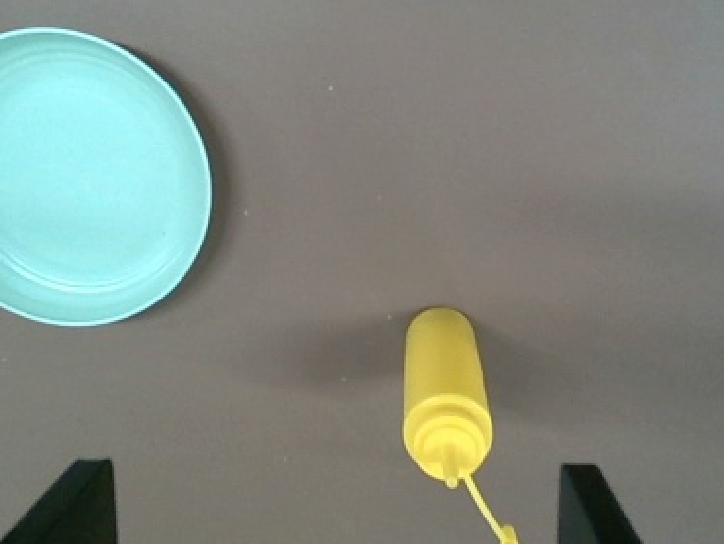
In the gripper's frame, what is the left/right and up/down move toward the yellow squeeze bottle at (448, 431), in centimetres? right by 4.1, down by 8.3
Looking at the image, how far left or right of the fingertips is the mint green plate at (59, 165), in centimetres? left by 21.0
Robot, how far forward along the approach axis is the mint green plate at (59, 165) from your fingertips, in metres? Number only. 0.355
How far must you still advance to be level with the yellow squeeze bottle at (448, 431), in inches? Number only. 8.6
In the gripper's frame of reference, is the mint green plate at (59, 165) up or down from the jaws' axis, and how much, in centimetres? up by 4.5
